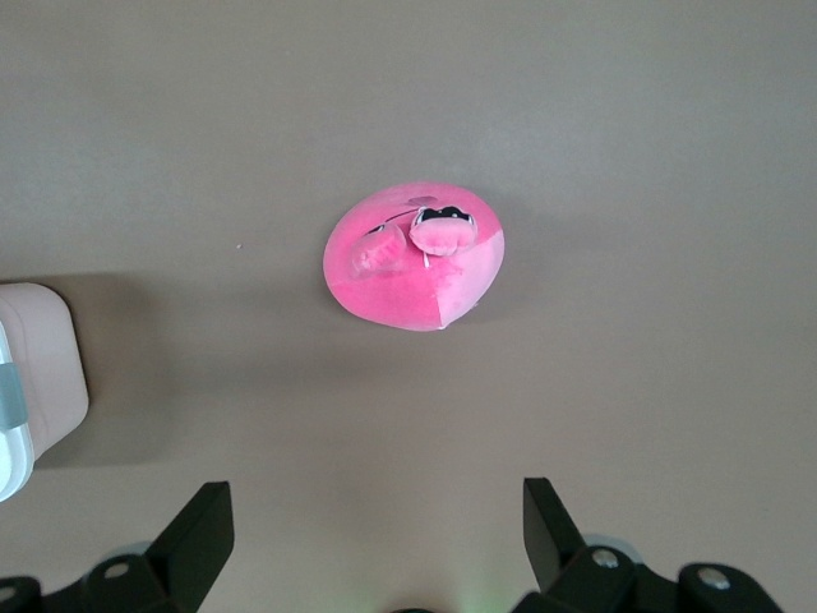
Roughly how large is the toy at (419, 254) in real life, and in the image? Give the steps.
Actual span ≈ 17.2 cm
Edges: (330, 236), (496, 271)
Span in the image = √((496 - 330)² + (271 - 236)²) = 170 px
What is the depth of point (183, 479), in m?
0.663
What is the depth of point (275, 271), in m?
0.598
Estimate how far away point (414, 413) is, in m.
0.630
